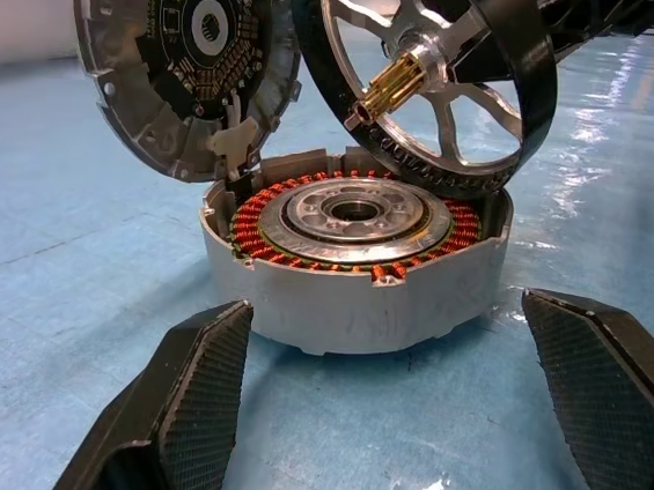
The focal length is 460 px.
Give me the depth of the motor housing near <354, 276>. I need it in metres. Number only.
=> 0.095
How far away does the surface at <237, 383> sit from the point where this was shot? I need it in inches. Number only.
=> 3.9
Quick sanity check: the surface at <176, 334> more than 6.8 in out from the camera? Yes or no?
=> no
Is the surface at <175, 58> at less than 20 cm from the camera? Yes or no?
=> yes
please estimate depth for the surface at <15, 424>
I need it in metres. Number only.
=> 0.101
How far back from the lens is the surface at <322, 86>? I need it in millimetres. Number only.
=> 136
